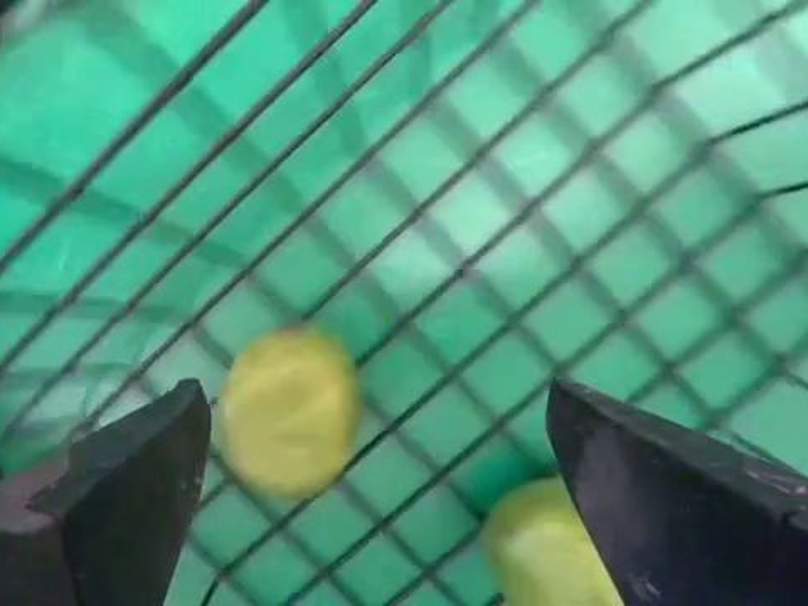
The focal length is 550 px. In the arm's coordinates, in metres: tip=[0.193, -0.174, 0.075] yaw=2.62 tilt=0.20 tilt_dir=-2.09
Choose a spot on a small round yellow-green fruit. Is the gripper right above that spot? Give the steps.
Small round yellow-green fruit: pixel (288, 396)
Spot straight below the gripper: (361, 323)
Gap right in the image ~ -0.023 m
Gap up in the image ~ -0.013 m
Image right, in the arm's axes = (cos(yaw), sin(yaw)) = (cos(2.62), sin(2.62)) = (-0.867, 0.498)
Image up, in the arm's axes = (-sin(yaw), cos(yaw)) = (-0.498, -0.867)
Move = gap right * image right + gap up * image up = -0.023 * (-0.867, 0.498) + (-0.013) * (-0.498, -0.867) = (0.026, 0.000) m
Goal = tip + move = (0.193, -0.174) + (0.026, 0.000) = (0.219, -0.174) m
Length of the move = sqrt(0.026**2 + 0.000**2) = 0.026 m
Lined up (within 0.02 m)? 0.026 >= 0.02, so no
